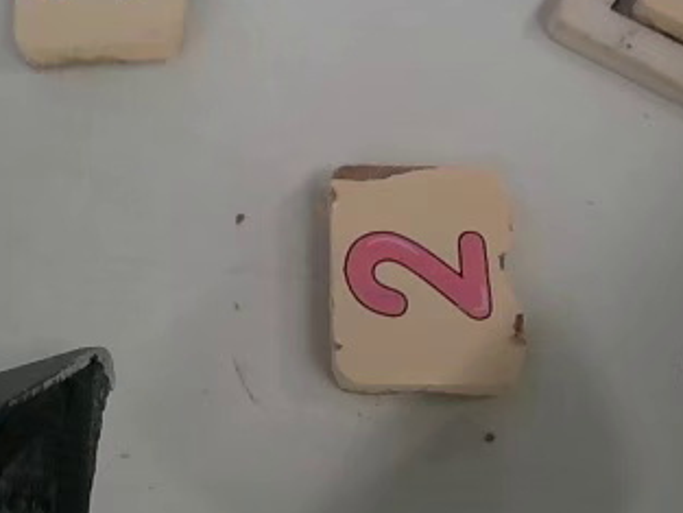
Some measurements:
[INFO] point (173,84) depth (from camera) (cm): 14
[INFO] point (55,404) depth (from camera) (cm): 8
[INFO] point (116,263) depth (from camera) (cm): 12
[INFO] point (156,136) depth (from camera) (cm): 14
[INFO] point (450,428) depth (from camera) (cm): 12
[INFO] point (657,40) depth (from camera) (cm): 15
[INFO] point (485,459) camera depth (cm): 12
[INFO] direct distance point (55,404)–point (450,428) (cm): 6
